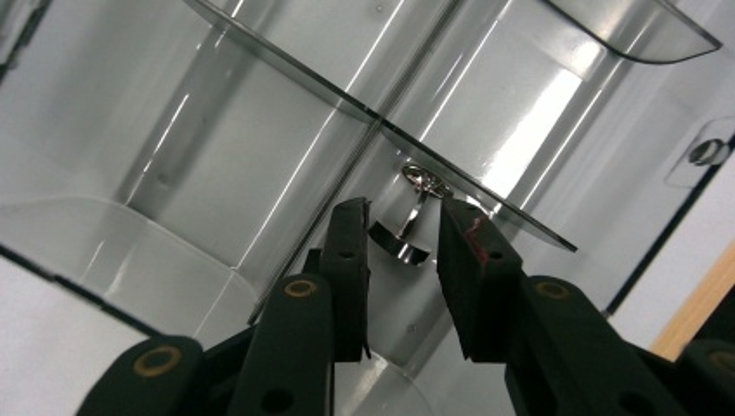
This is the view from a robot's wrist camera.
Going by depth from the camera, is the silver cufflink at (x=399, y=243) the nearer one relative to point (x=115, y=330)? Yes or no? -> yes
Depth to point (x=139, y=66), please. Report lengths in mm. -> 106
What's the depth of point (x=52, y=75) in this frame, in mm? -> 106
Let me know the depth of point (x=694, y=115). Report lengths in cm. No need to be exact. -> 11
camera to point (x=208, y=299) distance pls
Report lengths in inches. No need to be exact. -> 4
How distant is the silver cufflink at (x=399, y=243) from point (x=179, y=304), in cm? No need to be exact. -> 5
